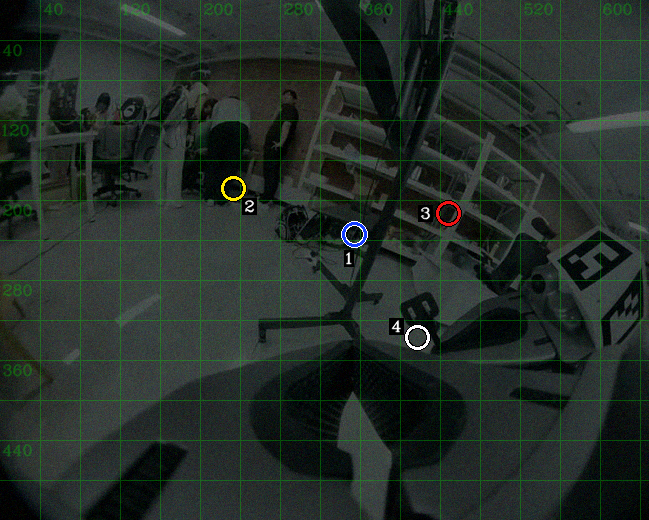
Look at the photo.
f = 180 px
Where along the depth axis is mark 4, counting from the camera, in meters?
Depth: 1.08 metres.
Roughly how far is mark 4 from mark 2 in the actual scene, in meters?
Roughly 3.58 metres in a straight line.
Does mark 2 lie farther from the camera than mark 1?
yes
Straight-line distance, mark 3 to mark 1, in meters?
About 1.67 metres, straight-line.
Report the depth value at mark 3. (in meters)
About 2.33 metres.
